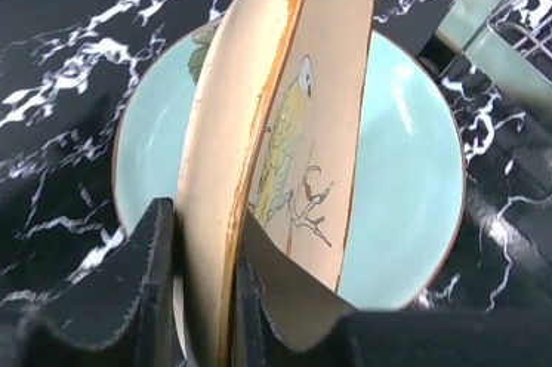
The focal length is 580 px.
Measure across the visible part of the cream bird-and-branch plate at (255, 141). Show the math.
True span ≈ 19.3 cm
Edge pixels: (127, 228), (447, 109)
Span in the image = √((447 - 127)² + (228 - 109)²) = 341 px
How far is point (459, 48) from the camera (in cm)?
32.8
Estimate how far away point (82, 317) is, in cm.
7.5
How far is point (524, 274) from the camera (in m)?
0.326
